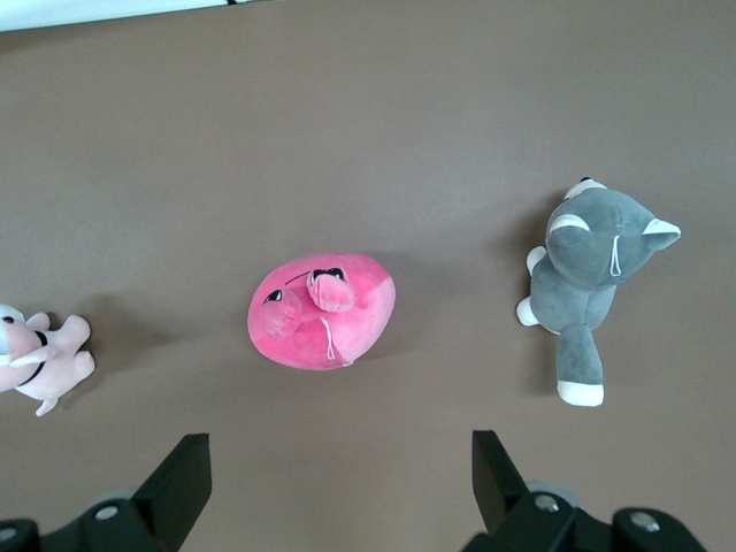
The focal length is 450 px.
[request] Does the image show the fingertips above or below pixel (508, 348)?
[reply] below
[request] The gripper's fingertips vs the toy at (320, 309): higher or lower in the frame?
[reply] lower
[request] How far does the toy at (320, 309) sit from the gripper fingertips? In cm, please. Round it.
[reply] 32
